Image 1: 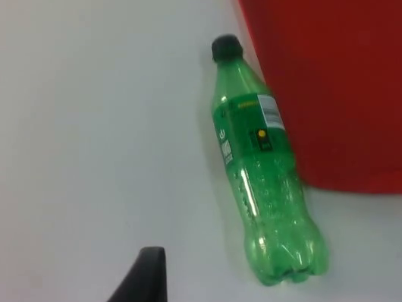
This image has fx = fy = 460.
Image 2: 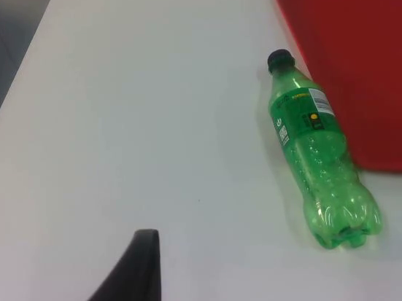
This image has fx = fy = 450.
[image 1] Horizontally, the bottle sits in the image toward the right.
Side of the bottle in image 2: right.
